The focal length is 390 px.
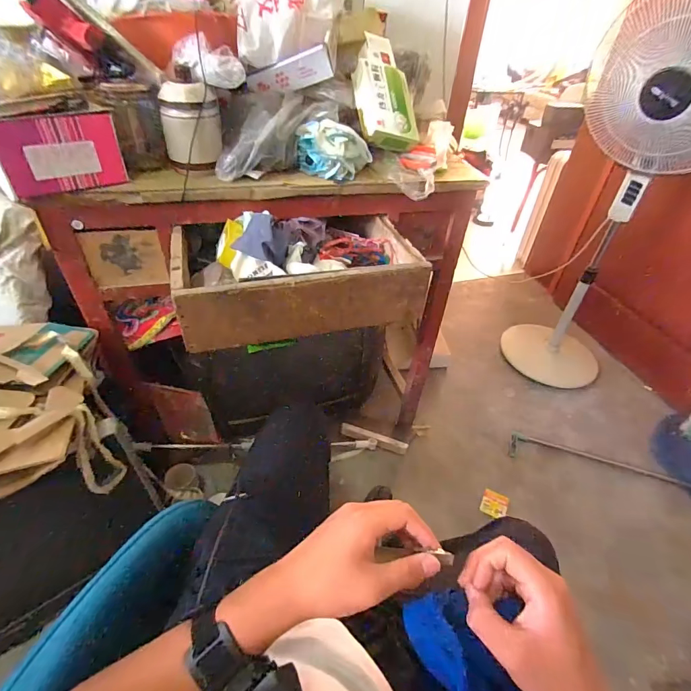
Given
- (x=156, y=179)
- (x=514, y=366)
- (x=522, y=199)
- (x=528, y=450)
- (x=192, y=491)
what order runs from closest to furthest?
(x=156, y=179), (x=192, y=491), (x=528, y=450), (x=514, y=366), (x=522, y=199)

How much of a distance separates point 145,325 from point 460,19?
1157 mm

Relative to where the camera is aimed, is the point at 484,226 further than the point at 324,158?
Yes

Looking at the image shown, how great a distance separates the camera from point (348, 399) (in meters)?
1.250

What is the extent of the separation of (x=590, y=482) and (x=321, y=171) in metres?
1.179

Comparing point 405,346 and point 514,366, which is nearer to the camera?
point 405,346

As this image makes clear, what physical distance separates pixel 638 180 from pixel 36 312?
1.631 metres

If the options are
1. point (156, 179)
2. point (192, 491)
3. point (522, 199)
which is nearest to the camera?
point (156, 179)

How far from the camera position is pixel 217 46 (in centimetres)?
65.9

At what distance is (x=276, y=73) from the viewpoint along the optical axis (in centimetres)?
71.2

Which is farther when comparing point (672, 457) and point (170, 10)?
point (672, 457)

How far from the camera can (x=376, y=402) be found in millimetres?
1280

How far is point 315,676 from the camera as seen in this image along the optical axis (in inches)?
14.13

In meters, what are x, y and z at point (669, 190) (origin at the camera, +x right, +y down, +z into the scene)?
(1.172, -0.560, 1.398)

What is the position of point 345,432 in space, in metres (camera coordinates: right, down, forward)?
(-0.001, 0.279, 1.234)

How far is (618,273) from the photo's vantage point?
1.628 metres

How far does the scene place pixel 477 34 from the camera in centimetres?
106.9

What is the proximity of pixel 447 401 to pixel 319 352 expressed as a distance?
1.800 feet

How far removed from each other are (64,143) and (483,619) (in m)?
0.785

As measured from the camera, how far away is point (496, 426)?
1369 mm

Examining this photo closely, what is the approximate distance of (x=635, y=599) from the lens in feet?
3.123

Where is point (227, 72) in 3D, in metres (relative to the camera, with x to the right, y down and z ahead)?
(-0.197, -0.455, 0.644)

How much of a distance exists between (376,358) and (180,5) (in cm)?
94.4
